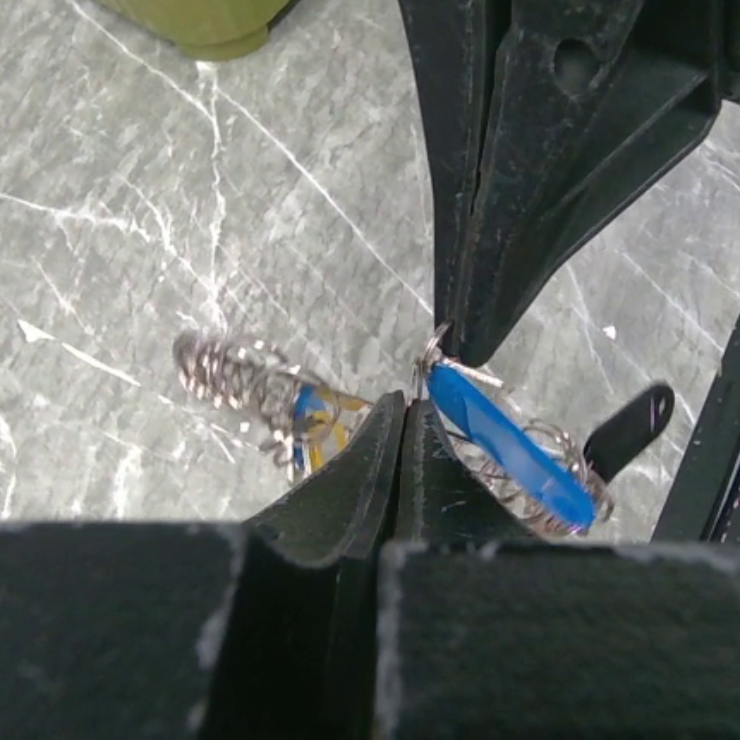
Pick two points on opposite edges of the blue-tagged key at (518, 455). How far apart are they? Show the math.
Physical size: about 4.9 cm
Endpoints: (429, 373), (592, 523)
Apparent size = sqrt((592 - 429)^2 + (523 - 373)^2) = 222 px
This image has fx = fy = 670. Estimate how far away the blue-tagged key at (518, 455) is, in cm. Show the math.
Distance = focal length * physical size / apparent size = 670 * 4.9 / 222 = 14.8 cm
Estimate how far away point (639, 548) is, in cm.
3.3
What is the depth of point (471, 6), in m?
0.10
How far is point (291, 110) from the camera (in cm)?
49.9
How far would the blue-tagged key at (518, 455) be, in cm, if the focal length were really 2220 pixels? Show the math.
Distance = focal length * physical size / apparent size = 2220 * 4.9 / 222 = 49.0 cm
